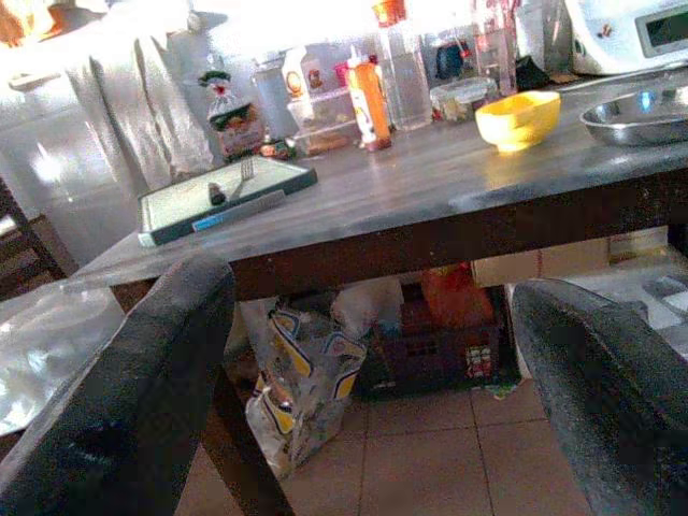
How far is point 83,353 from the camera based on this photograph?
0.908 meters

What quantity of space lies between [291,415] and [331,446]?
0.150 m

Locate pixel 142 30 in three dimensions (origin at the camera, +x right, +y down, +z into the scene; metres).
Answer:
(-0.515, -0.572, 1.098)

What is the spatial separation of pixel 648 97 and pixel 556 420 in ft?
2.025

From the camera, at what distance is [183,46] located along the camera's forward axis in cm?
111.7

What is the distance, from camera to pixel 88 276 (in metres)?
0.618

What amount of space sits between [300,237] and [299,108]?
1.623ft

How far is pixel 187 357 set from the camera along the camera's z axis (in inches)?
2.87

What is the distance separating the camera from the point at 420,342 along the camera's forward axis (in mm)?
1162

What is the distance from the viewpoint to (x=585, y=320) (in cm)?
7.4

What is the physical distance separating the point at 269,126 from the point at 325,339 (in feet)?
1.859

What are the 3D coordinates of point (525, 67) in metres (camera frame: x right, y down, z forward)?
(0.390, -0.413, 0.943)

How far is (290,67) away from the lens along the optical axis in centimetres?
101.3

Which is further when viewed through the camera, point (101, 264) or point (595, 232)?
point (101, 264)

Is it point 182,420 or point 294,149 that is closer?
point 182,420

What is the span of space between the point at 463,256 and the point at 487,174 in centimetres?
10.5

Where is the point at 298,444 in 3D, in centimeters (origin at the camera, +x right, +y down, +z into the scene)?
(-11.9, 47.0, 108.8)

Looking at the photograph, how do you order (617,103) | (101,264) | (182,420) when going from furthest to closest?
1. (101,264)
2. (617,103)
3. (182,420)

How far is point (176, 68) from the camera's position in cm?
112.7

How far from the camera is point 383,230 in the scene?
514mm

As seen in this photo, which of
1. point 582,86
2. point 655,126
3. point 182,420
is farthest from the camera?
point 582,86

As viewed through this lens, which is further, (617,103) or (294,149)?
(294,149)

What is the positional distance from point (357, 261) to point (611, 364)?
0.484m
